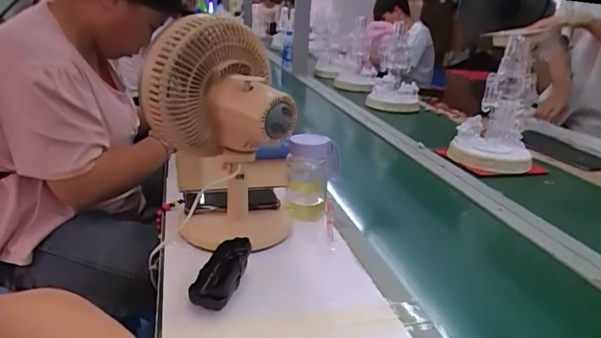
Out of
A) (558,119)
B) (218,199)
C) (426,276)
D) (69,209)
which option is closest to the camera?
(218,199)

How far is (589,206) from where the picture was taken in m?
1.318

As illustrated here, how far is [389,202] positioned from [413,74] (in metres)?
1.397

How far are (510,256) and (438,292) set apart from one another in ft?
1.013

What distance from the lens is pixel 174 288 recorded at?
62.3 centimetres

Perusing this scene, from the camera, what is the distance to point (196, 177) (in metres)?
1.099

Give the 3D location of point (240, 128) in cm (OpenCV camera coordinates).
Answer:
(-8.6, -5.8, 63.0)

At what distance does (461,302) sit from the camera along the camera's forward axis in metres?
1.355

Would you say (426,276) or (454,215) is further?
(426,276)

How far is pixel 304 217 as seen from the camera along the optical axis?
2.727ft

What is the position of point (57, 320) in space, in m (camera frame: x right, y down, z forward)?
(-0.169, 0.105, 0.307)

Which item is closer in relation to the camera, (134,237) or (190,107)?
(190,107)

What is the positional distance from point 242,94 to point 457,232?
35.16 inches

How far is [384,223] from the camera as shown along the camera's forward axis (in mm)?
1390

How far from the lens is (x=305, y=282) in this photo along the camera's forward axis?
662 millimetres

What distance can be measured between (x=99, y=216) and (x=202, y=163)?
24.9 centimetres

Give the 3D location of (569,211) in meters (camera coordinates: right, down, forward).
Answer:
(0.812, 0.130, 1.336)

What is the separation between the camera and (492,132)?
1.221 m

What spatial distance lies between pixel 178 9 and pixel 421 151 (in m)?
0.785

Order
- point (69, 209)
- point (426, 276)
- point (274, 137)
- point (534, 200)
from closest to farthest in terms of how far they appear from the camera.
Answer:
point (274, 137) < point (69, 209) < point (534, 200) < point (426, 276)

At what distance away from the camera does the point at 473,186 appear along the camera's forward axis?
3.389 ft

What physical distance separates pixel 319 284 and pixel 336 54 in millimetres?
2222

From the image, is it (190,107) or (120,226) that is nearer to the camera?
(190,107)
